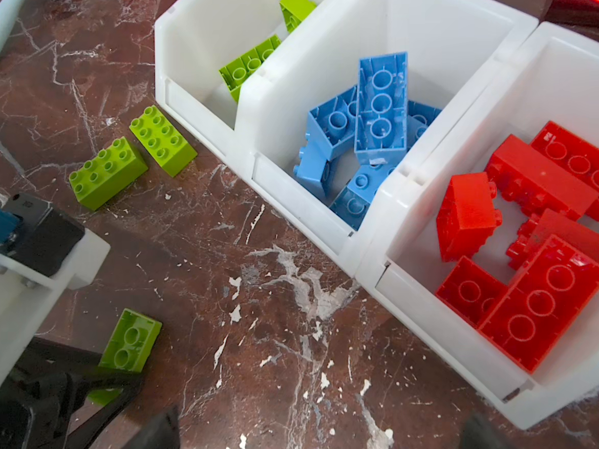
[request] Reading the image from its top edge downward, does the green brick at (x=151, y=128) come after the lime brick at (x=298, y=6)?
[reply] Yes.
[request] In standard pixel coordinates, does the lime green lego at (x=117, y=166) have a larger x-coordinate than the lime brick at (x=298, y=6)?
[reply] No.
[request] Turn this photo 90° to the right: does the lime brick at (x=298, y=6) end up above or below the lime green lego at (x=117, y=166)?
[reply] Below.
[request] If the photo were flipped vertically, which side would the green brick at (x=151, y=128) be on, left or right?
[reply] Left.
